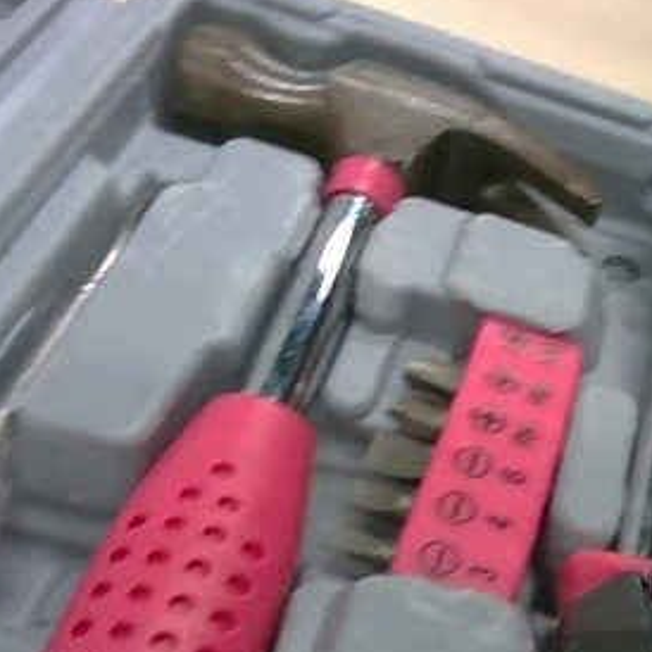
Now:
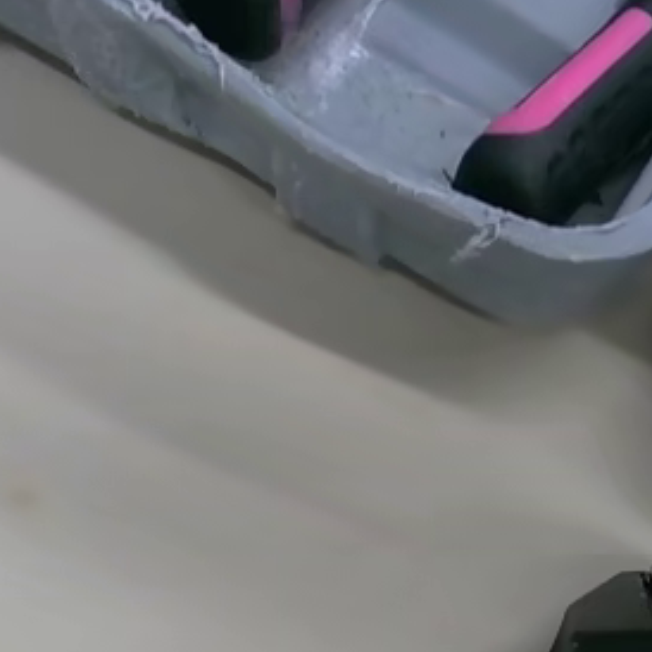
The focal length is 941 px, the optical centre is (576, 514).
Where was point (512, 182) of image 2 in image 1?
out of view
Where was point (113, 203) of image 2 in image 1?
out of view
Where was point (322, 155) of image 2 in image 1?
out of view
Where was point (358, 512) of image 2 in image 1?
out of view
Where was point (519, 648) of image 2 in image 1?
out of view
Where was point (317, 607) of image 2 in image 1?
out of view
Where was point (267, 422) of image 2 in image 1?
out of view
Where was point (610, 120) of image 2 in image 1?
out of view
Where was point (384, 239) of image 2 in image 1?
out of view
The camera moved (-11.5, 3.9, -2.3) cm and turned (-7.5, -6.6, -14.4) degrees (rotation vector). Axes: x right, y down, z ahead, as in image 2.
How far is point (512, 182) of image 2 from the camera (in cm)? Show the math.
Same point in image 1: out of view, so can't triangulate
Depth ≈ 9.9 cm
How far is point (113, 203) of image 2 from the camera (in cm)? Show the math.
Same point in image 1: out of view, so can't triangulate
Depth ≈ 10.4 cm
